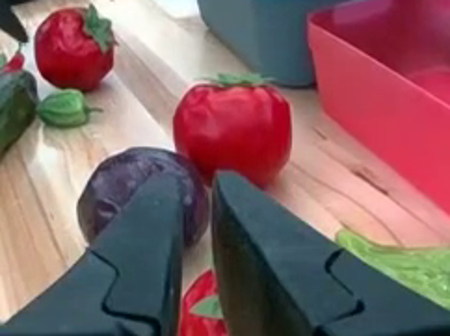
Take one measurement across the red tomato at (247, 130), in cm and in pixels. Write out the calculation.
True span ≈ 6.4 cm
Opposite edges: (173, 126), (290, 133)
Span in the image = √((290 - 173)² + (133 - 126)²) = 117 px
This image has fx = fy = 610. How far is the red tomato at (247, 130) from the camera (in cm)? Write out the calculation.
Distance from the camera = focal length · true span / span in the image = 610 · 6.4 / 117 = 33.4 cm
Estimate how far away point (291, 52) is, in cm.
43.1
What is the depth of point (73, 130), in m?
0.45
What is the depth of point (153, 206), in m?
0.09
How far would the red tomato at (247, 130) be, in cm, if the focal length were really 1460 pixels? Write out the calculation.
Distance from the camera = focal length · true span / span in the image = 1460 · 6.4 / 117 = 79.9 cm
